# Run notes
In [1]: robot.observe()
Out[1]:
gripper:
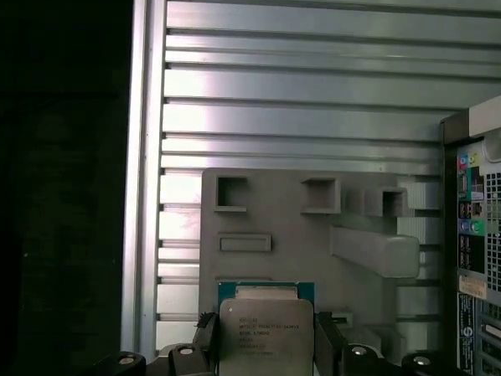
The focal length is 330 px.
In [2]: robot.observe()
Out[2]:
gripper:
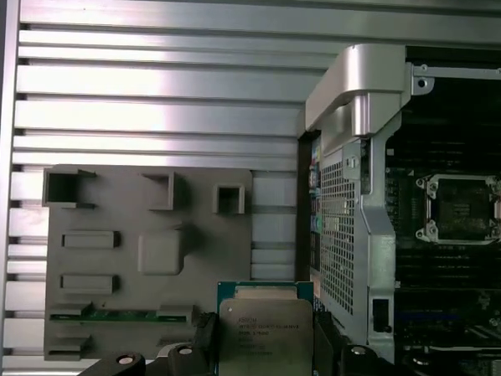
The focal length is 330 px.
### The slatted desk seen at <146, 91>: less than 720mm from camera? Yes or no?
Yes

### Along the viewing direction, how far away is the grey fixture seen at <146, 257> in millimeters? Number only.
217

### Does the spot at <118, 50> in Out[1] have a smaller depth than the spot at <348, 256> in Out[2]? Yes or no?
No

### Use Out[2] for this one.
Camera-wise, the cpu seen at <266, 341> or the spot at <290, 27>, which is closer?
cpu seen at <266, 341>

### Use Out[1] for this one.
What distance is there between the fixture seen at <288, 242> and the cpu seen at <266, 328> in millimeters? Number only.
216

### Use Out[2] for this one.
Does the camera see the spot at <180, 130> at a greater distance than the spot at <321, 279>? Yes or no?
Yes

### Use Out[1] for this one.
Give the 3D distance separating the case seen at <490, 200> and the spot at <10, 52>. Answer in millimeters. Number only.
1496

